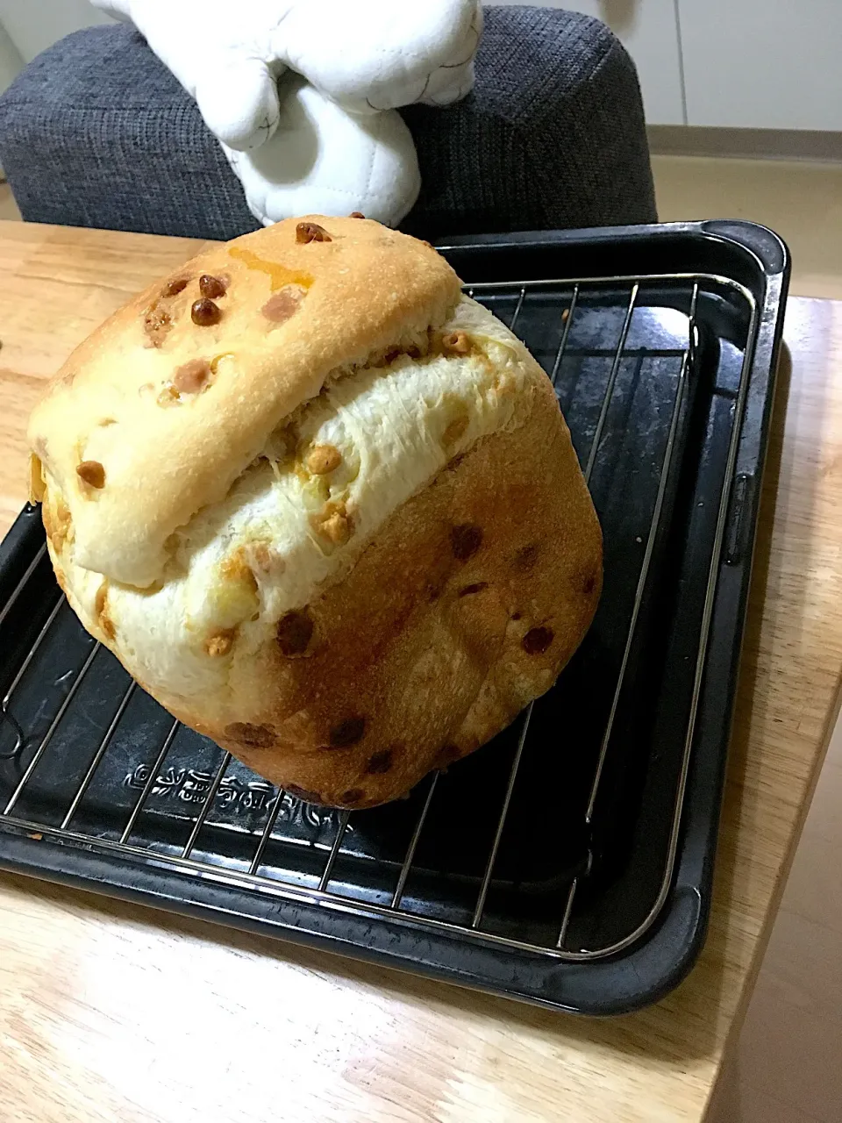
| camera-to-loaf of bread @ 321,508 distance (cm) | 44.3 |
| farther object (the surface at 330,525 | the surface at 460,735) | surface at 460,735 |
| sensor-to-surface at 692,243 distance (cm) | 62.6 |
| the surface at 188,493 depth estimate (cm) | 43.4 |
